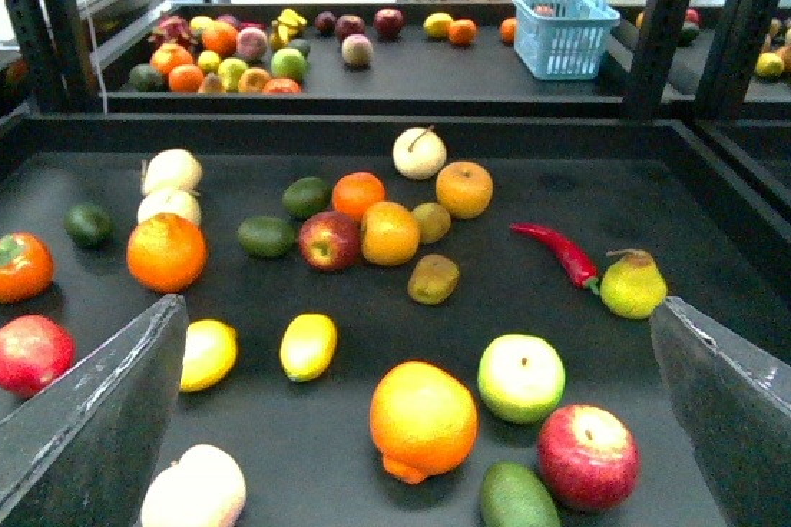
Do you know how wide the large orange is?
Answer: 0.099 meters
Which object, the lemon or the large orange, has more distance to the camera?
Answer: the lemon
what is distance of the red fruit to the camera
Answer: 0.563 meters
